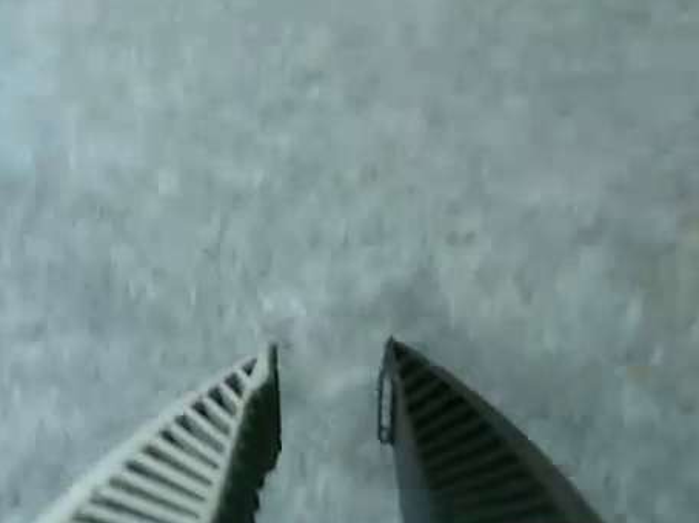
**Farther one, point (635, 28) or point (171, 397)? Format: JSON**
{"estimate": "point (635, 28)"}

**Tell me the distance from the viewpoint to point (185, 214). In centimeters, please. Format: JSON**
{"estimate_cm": 21.5}

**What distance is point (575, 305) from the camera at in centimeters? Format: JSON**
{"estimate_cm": 20.2}

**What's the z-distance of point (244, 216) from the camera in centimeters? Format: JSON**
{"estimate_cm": 21.5}

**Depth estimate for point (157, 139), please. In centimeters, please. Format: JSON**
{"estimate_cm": 22.6}

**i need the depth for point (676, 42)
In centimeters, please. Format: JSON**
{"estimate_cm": 23.7}

